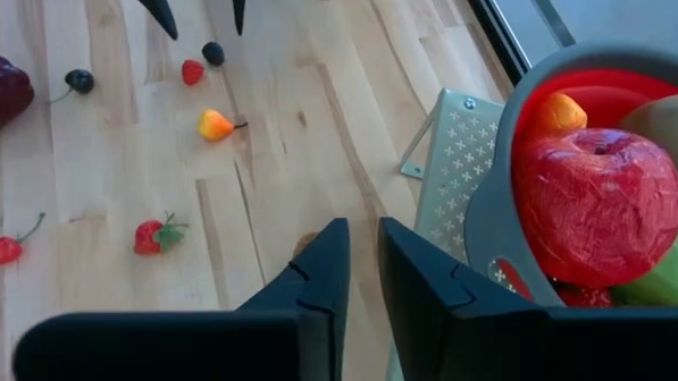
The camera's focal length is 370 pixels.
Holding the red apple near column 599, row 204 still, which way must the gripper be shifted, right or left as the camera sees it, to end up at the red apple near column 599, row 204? Right.
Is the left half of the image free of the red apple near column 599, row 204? Yes.
